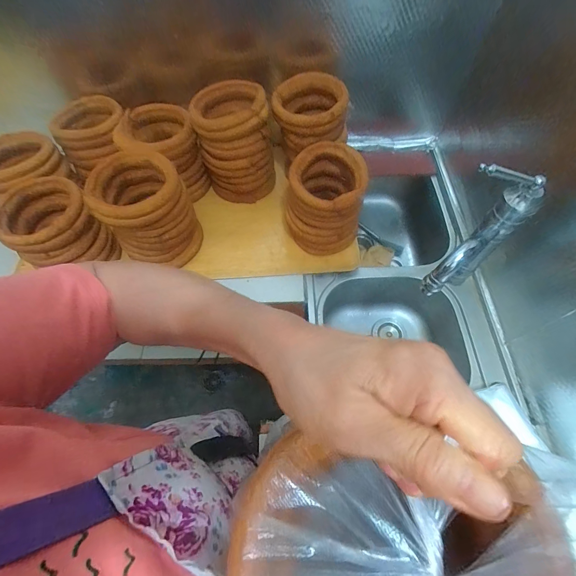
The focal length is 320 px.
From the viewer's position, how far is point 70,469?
0.632 feet

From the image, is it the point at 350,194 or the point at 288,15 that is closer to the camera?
the point at 350,194

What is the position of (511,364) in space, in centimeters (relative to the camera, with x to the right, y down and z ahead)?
(45.6, 15.5, 65.1)

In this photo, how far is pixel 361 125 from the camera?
1017mm

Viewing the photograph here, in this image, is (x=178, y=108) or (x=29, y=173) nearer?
(x=29, y=173)

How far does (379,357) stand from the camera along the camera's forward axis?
13.6cm

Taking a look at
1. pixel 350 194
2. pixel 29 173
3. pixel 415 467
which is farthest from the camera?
pixel 29 173

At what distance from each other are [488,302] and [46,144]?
1.052m

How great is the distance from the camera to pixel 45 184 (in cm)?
66.8

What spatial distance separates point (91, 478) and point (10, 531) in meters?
0.042

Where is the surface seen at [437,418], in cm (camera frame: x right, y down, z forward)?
(5.7, 4.9, 12.1)

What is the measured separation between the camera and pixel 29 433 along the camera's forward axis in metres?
0.190

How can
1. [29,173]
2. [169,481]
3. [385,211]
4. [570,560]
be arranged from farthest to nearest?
1. [385,211]
2. [29,173]
3. [169,481]
4. [570,560]

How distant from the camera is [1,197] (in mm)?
661

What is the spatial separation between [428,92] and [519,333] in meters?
0.708

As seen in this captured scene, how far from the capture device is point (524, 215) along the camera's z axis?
53.3 cm

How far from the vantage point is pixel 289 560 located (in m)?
0.157

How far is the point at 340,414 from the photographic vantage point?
0.129 m

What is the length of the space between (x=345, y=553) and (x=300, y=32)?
102.3 cm

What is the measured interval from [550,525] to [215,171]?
804 mm

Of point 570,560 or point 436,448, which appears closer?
point 436,448

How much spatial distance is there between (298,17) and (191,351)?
0.967m

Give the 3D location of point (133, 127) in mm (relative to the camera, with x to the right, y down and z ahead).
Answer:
(-390, -406, 804)
